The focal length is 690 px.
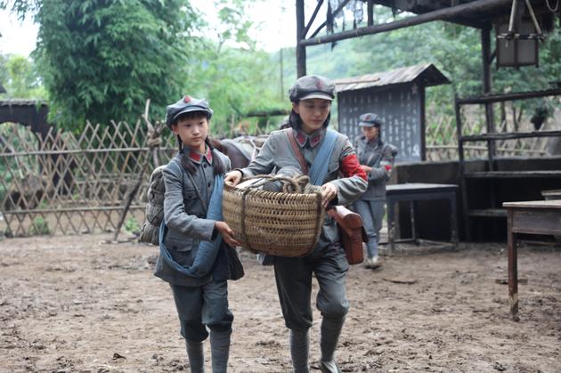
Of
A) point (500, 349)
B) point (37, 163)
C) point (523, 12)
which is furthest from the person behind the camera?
point (37, 163)

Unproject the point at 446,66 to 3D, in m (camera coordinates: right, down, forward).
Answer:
(4.06, -2.94, 16.83)

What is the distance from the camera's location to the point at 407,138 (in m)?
10.3

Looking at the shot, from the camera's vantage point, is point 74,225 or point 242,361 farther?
point 74,225

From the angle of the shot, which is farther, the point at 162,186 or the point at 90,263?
the point at 90,263

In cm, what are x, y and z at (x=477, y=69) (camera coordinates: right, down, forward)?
(463, -274, 1617)

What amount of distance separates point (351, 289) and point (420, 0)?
392 centimetres

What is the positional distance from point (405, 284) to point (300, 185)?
3.98m

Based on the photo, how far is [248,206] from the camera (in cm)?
284

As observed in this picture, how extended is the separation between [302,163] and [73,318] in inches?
115

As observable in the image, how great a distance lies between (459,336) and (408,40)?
18.6 metres

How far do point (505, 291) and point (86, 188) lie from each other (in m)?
8.07

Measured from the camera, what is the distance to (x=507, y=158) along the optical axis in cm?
953

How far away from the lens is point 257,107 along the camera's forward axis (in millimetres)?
20500

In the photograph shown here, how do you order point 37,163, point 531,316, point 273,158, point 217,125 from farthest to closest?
point 217,125, point 37,163, point 531,316, point 273,158

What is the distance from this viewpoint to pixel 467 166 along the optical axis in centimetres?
970

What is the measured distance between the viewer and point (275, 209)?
2779 mm

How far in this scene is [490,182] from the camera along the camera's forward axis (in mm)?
9398

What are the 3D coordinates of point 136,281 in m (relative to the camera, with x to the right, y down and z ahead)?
(-1.48, 0.98, 7.07)

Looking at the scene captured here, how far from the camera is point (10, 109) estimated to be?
18500 mm

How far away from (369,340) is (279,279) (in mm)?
1268

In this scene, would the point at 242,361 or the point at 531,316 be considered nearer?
the point at 242,361

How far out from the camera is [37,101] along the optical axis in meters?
16.9
